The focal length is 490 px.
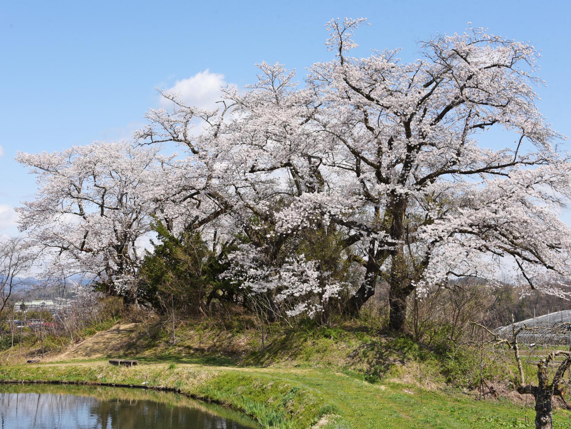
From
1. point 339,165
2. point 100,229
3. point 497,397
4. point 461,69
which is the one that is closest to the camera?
point 497,397

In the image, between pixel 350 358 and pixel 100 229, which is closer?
pixel 350 358

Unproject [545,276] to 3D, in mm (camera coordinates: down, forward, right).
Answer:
(1955, 15563, 8245)

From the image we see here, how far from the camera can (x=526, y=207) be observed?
15268mm

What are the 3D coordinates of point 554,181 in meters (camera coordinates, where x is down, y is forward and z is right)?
(-1.04, 15.22, 8.36)

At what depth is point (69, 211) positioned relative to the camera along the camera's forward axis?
84.0 ft

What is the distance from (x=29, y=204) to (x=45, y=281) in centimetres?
465

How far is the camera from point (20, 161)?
85.0 feet

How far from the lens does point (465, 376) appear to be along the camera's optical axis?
14029 mm

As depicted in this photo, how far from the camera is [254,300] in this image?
64.6 feet

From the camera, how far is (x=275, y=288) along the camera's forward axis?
19054 mm

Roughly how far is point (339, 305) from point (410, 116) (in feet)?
23.4

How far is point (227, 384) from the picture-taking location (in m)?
15.0

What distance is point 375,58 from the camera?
1671 cm

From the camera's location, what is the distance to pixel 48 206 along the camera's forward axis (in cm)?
2525

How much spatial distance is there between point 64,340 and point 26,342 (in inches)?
108

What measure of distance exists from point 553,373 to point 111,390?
45.2ft

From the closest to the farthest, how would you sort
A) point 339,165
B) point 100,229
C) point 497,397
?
1. point 497,397
2. point 339,165
3. point 100,229

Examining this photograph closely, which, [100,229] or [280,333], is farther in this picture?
[100,229]

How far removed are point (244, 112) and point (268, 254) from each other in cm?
858

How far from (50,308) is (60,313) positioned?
4.00 m

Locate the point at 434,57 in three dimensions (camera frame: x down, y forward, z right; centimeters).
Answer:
(-497, 1561, 472)

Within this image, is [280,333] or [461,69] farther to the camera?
[280,333]
